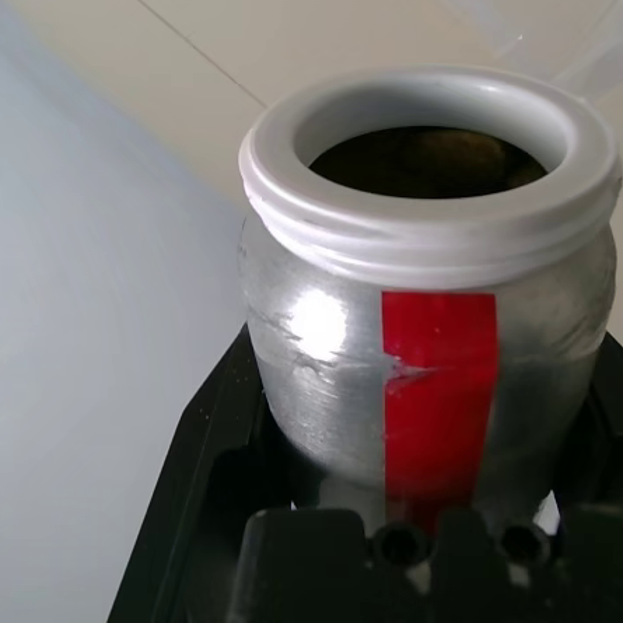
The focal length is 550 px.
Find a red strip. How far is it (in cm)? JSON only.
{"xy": [441, 336], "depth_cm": 6.2}
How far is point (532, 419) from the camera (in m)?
0.072
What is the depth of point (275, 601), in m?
0.056
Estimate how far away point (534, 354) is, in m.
0.067
